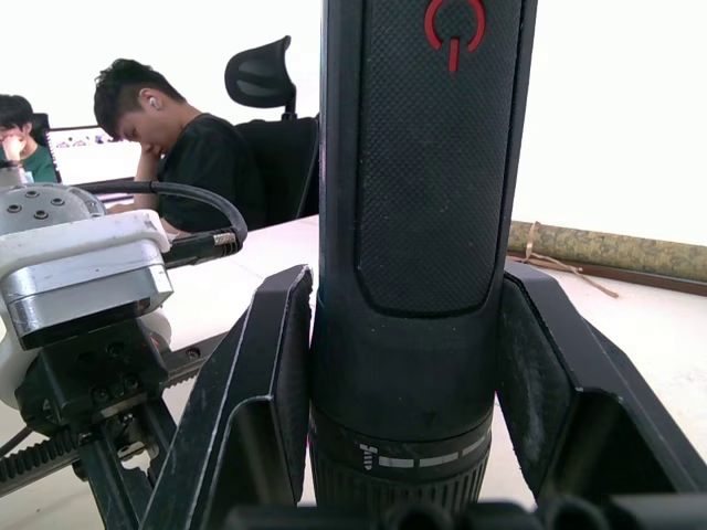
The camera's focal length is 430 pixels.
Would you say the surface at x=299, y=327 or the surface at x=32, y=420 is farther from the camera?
The surface at x=32, y=420.

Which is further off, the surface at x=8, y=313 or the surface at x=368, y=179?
The surface at x=8, y=313.

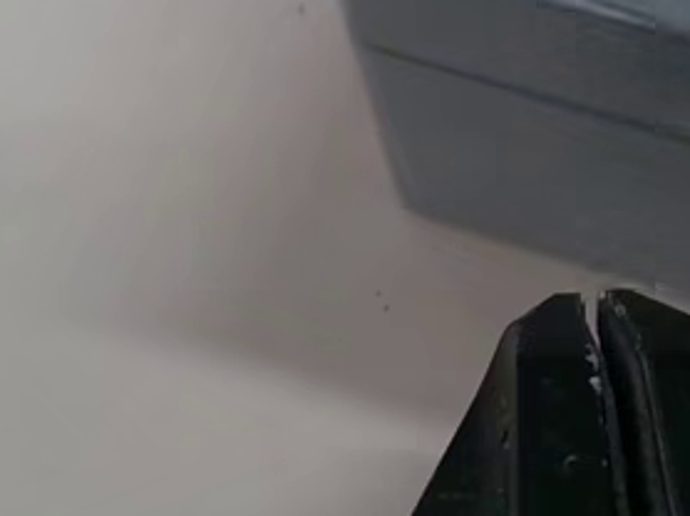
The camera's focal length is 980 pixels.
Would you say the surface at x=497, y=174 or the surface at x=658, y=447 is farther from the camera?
The surface at x=497, y=174.

